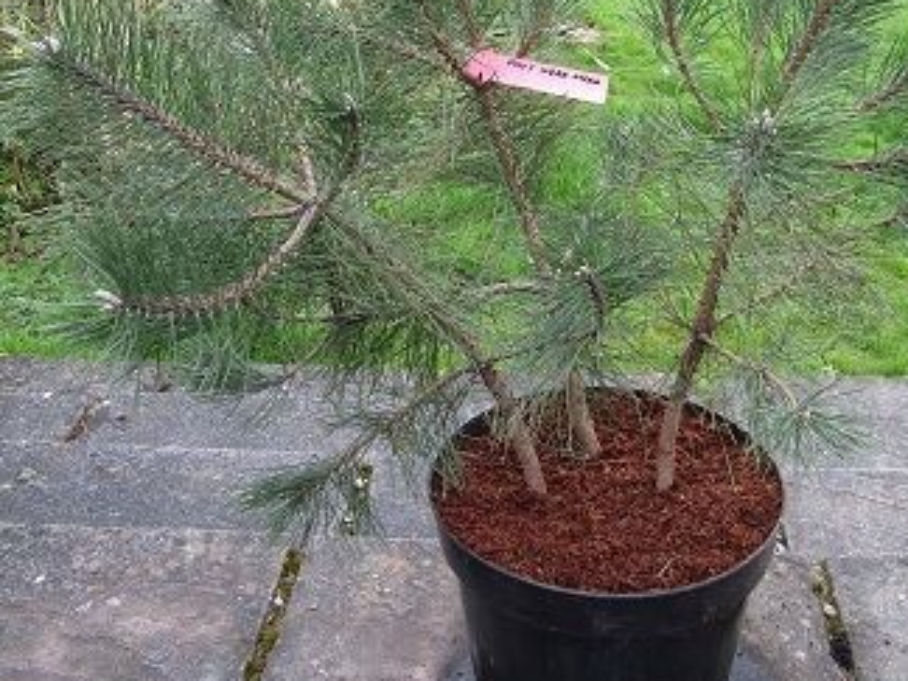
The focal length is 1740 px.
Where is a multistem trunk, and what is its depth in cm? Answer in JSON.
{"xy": [724, 248], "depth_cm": 162.5}
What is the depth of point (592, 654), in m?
1.669
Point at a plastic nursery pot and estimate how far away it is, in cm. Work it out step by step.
Location: (601, 662)
Opposite edges: (472, 648), (727, 676)
Size in the image = √((727 - 472)² + (676 - 648)²) = 257 px
Actual size ≈ 25.0 cm
Depth = focal length · actual size / size in the image = 1740 · 25.0 / 257 = 169.3 cm
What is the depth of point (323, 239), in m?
1.483
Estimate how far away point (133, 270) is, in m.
1.383
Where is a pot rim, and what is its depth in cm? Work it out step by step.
Location: (612, 592)
Opposite edges: (444, 539), (780, 525)
Size in the image = √((780 - 444)² + (539 - 525)²) = 336 px
Actual size ≈ 31.6 cm
Depth = focal length · actual size / size in the image = 1740 · 31.6 / 336 = 163.6 cm
